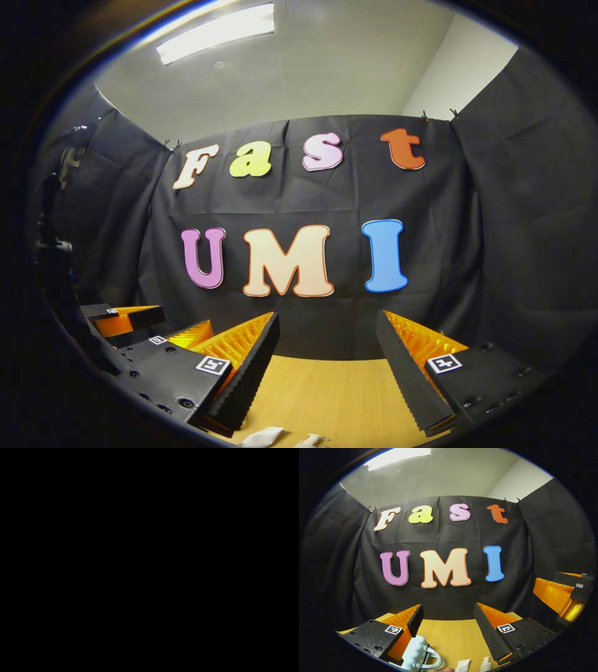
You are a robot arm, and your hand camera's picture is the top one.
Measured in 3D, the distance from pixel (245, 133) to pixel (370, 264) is 1112 mm.
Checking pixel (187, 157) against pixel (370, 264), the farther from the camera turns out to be pixel (187, 157).
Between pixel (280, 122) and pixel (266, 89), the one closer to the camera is pixel (280, 122).
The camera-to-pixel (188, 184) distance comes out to 1038 mm.
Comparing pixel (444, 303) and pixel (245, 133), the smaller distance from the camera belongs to pixel (444, 303).
